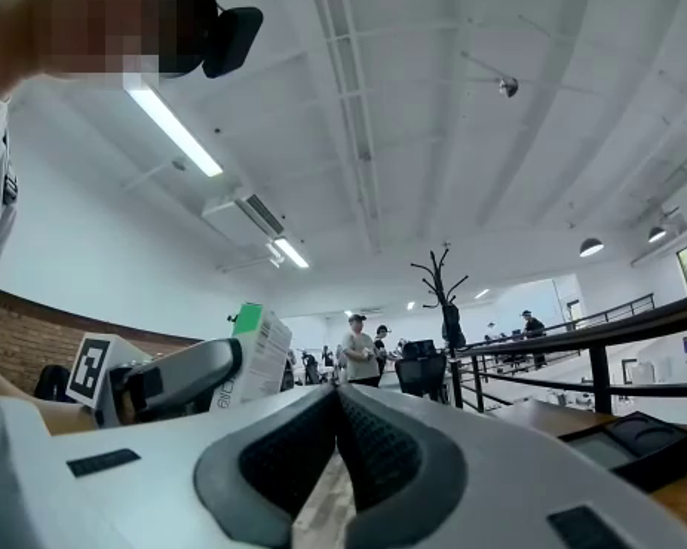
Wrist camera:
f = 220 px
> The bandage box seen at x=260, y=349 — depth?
The bandage box seen at x=260, y=349 is at a depth of 0.2 m.
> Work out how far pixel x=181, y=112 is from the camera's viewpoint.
The camera sees pixel x=181, y=112 at a depth of 2.0 m.
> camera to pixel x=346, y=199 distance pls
Pixel x=346, y=199 sits 4.1 m from the camera.
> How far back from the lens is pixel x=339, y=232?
In this image, the depth of pixel x=339, y=232 is roughly 5.0 m.
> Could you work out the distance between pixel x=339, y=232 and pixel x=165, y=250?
The 3D distance between pixel x=339, y=232 and pixel x=165, y=250 comes to 3.5 m.
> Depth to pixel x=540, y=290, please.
The camera is separated from pixel x=540, y=290 by 5.9 m.
